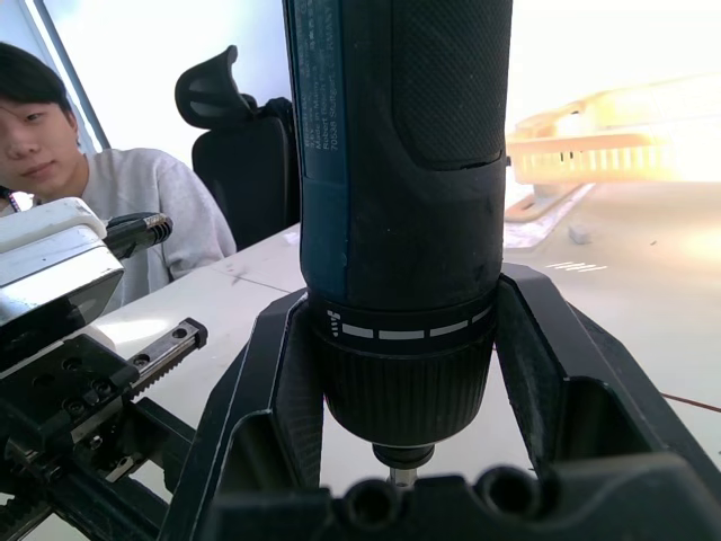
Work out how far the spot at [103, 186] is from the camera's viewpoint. 845 mm
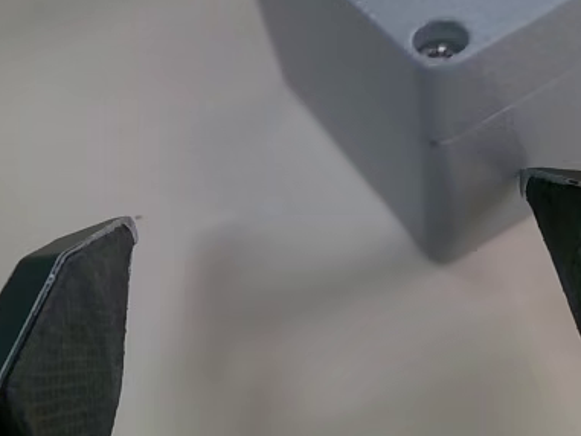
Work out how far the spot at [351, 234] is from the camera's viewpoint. 129 mm
